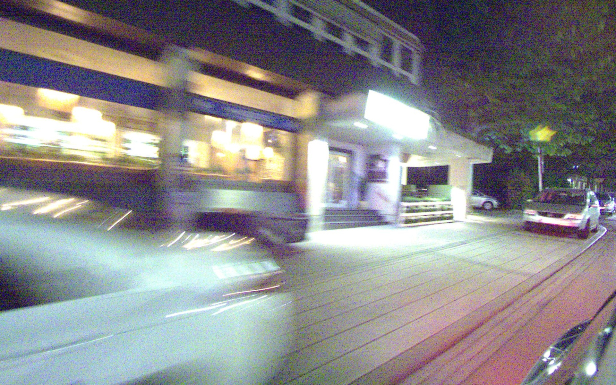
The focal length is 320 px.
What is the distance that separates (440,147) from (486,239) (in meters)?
4.49

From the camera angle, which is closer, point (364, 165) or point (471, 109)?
point (364, 165)

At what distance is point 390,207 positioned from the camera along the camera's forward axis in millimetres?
11249

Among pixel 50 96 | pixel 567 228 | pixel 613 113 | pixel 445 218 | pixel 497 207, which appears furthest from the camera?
pixel 497 207

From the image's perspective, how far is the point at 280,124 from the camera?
8.88 meters

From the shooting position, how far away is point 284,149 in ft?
32.6

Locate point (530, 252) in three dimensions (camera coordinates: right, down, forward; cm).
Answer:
(533, 146, 749)

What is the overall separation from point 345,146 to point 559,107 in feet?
28.9

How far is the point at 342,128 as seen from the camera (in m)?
9.68

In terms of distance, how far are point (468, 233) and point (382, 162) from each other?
362 cm

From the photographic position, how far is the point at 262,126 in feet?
30.0

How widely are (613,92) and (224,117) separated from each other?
16.0m

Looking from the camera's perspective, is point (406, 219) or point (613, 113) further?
point (613, 113)

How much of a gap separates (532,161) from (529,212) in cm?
1614

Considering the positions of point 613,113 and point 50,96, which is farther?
point 613,113

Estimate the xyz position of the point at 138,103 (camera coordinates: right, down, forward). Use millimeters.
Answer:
(-3443, -1714, 6645)

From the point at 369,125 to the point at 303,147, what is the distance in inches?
79.2

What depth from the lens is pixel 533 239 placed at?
30.7ft

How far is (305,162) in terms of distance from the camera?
9.13 meters

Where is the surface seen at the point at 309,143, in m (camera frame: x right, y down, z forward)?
(0.16, -1.24, 9.00)

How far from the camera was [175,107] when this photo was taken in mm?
6559

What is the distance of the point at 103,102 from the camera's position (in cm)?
674

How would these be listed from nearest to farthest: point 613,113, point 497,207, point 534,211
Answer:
point 534,211
point 613,113
point 497,207
